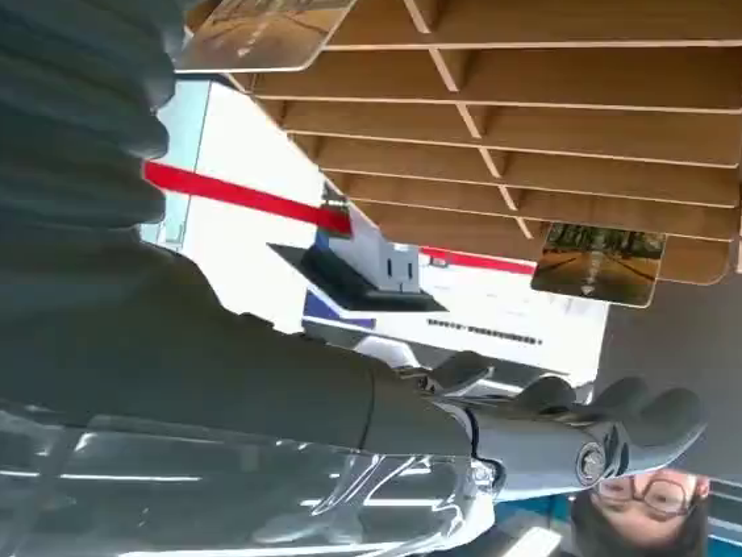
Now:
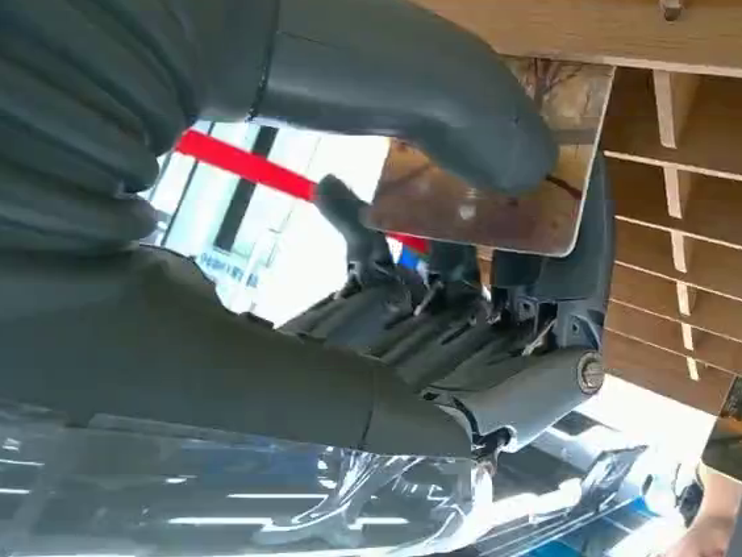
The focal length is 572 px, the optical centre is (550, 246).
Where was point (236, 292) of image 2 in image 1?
hidden
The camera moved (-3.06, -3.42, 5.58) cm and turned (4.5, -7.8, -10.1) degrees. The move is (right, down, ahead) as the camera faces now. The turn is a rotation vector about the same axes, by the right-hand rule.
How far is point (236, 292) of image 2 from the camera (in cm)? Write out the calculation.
Same point in image 1: hidden, so can't triangulate
Depth ≈ 313.2 cm
